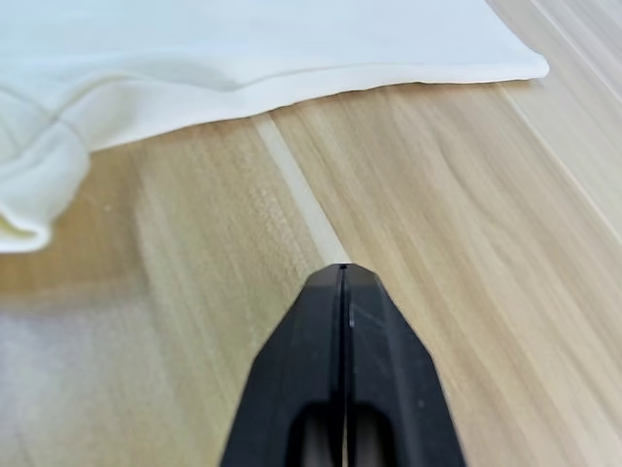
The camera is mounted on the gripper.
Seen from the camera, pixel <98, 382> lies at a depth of 0.08 meters.
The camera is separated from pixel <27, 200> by 0.07 meters.
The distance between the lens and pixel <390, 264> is 0.13 meters.
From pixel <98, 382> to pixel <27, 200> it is 0.05 meters.
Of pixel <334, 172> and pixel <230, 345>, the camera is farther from pixel <334, 172>.
